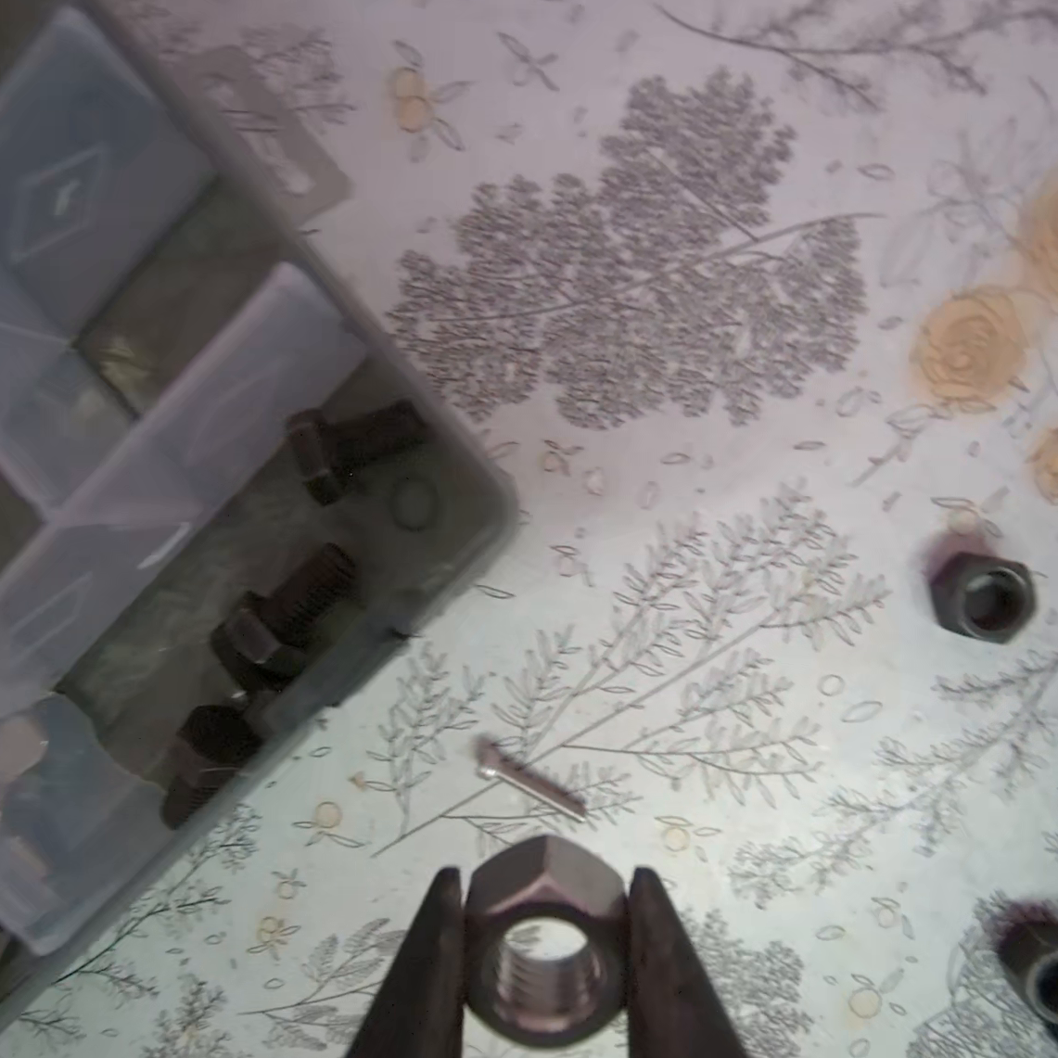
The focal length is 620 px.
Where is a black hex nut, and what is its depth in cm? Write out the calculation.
Position in the image: (985, 593)
Endpoints: (973, 638), (991, 557)
Apparent size = sqrt((991 - 973)**2 + (638 - 557)**2) = 83 px
Physical size ~ 2.0 cm
Depth = focal length * physical size / apparent size = 620 * 2.0 / 83 = 14.9 cm
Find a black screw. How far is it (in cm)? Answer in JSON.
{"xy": [336, 451], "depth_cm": 16.7}
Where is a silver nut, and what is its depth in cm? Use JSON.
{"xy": [546, 1002], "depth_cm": 6.7}
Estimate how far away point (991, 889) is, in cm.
17.7
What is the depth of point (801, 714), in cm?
17.7
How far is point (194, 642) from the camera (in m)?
0.190
